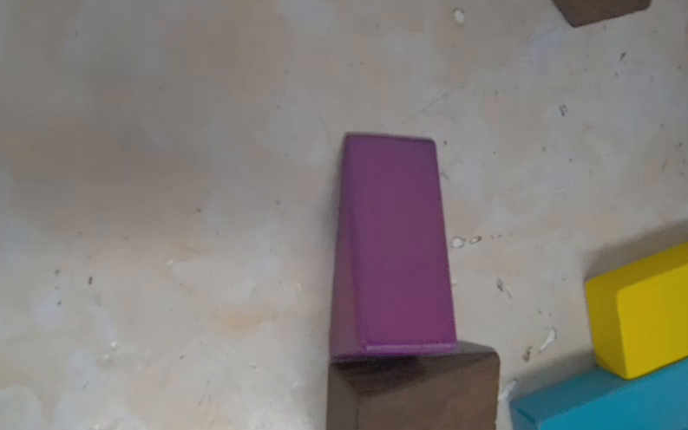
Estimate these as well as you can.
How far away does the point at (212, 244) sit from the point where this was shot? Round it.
6 inches
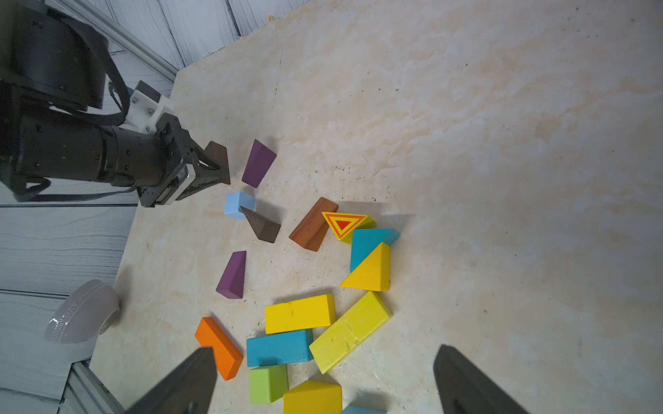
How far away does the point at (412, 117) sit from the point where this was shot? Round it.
10 inches
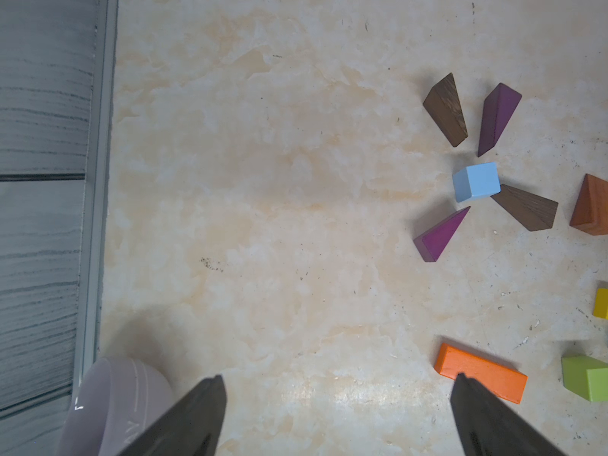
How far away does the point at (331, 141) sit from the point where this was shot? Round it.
11 inches
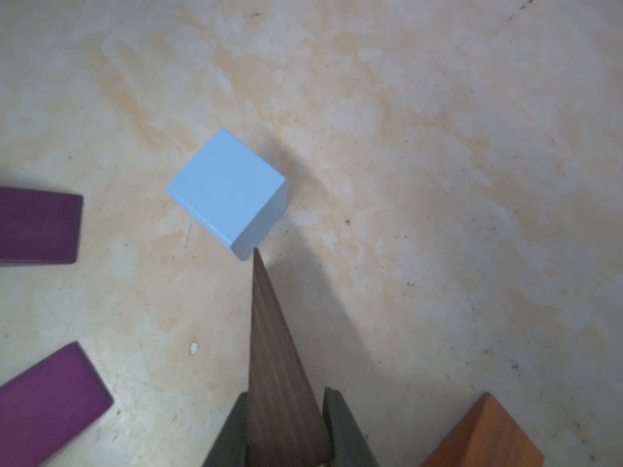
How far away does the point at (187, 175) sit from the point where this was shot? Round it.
3 inches
